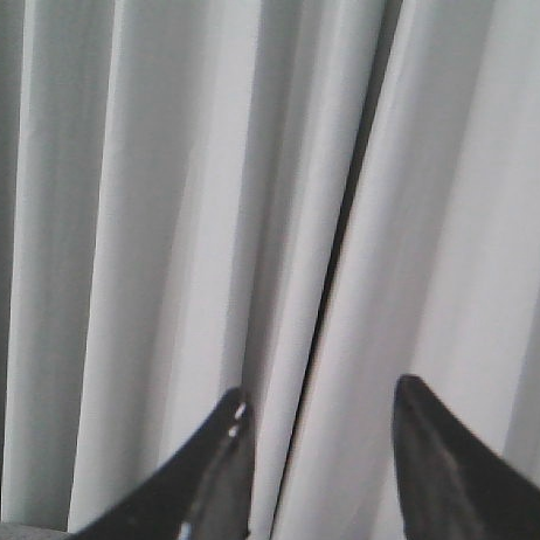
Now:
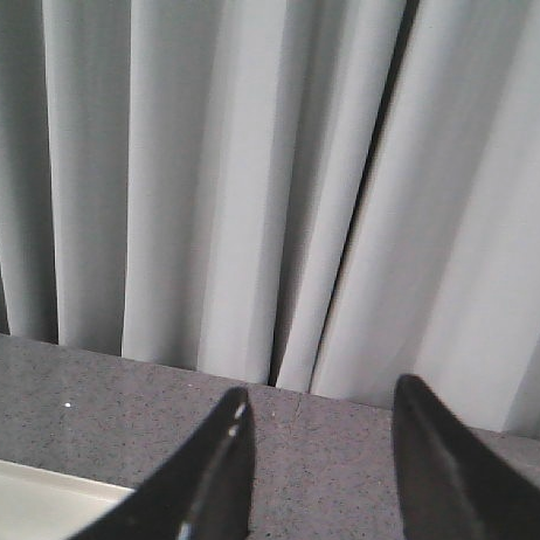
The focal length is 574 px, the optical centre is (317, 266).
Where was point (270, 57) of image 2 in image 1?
[225, 235]
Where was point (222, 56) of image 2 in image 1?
[181, 233]
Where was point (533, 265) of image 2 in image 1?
[479, 418]
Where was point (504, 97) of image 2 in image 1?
[436, 264]
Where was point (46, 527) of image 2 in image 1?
out of view
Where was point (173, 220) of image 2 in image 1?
[129, 384]
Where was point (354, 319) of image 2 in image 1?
[311, 480]
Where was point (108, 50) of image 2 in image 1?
[74, 229]
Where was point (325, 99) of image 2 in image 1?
[276, 269]
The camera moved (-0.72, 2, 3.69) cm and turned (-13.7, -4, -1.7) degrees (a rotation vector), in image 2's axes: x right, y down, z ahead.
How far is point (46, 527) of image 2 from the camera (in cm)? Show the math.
Same point in image 1: out of view, so can't triangulate
Depth by eye ≈ 48.4 cm
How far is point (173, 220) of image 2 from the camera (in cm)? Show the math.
Same point in image 1: (129, 384)
Lens distortion: small
Without the rotation = (129, 384) rotated by (13.7, 4, 1.7) degrees = (174, 239)
Parallax in y = 239 − 220 = 19 px
Pixels from centre = 239 − 266 = -27 px
Depth = (focal length × move down − pixels from centre × move ahead) ÷ parallax = (574 × 2 − (-27) × 3.69) ÷ 19 = (1148 − (-99.63)) ÷ 19 = 1247.63 ÷ 19 = 65.7 cm
